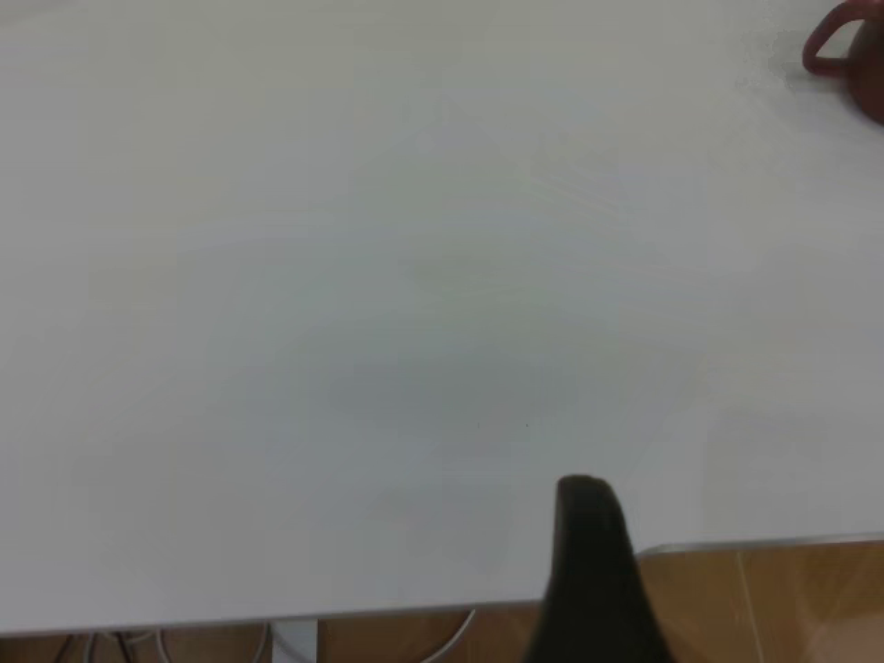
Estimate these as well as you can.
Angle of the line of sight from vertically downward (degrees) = 26 degrees
